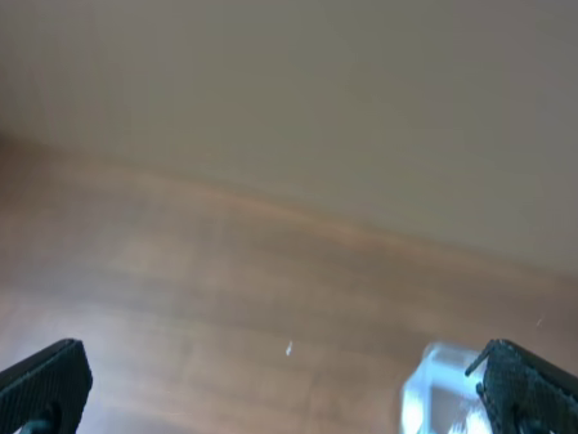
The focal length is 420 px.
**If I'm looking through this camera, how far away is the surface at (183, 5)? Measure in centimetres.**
51.7 centimetres

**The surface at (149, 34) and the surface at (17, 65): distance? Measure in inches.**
9.7 inches

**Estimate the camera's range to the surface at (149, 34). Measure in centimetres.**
55.3 centimetres

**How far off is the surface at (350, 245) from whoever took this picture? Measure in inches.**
27.8 inches

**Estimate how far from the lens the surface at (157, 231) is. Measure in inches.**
26.0 inches

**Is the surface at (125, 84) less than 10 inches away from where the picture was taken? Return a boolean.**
false

